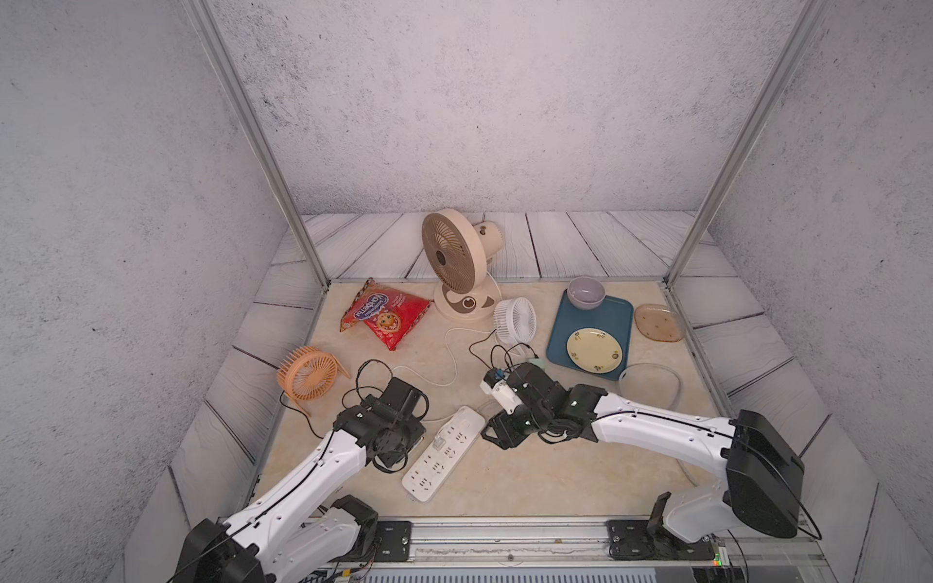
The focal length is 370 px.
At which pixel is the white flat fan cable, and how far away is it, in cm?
(450, 385), 98.1 cm
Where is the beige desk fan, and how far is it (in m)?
(459, 250), 0.926 m
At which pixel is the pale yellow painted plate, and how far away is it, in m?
(592, 350), 1.032 m
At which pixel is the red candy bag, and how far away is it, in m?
(391, 313), 1.063 m
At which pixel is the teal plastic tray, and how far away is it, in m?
(613, 315), 1.140 m
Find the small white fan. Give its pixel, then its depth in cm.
(515, 319), 98.5 cm
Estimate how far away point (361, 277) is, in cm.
126.5
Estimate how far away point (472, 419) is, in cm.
90.9
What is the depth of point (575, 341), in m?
1.060
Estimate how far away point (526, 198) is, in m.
1.048
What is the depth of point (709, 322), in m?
1.083
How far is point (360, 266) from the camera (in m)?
1.239
